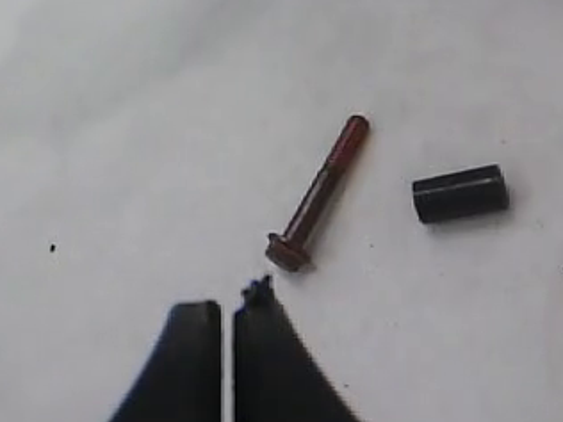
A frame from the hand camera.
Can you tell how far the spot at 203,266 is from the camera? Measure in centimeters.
40.2 centimeters from the camera.
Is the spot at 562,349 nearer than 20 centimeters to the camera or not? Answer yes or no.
no
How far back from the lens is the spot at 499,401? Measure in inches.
13.3 inches or so.
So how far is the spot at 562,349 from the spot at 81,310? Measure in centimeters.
They're about 21.3 centimeters apart.
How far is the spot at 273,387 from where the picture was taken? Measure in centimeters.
Its depth is about 9.7 centimeters.
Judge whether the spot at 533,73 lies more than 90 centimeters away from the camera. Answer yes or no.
no
